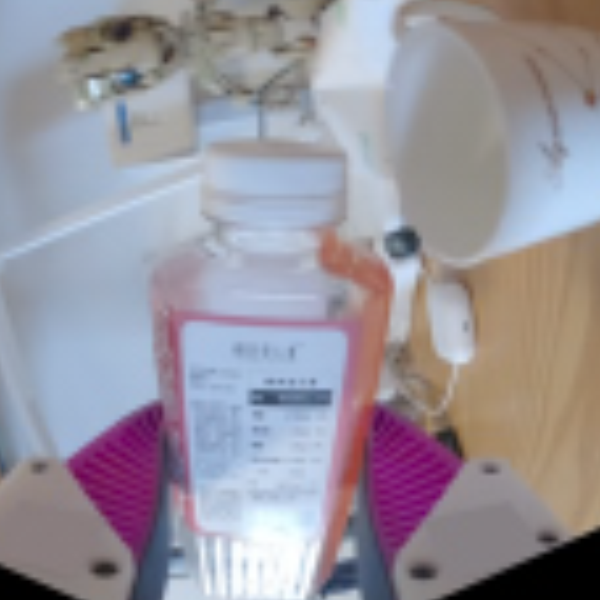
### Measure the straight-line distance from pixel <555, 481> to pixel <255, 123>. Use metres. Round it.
0.40 metres

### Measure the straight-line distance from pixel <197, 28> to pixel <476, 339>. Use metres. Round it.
0.30 metres

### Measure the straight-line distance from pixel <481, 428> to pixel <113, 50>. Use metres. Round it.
0.38 metres

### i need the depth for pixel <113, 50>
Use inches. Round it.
10 inches

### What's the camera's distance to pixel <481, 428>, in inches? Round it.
13 inches

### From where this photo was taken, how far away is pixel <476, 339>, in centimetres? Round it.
30 centimetres

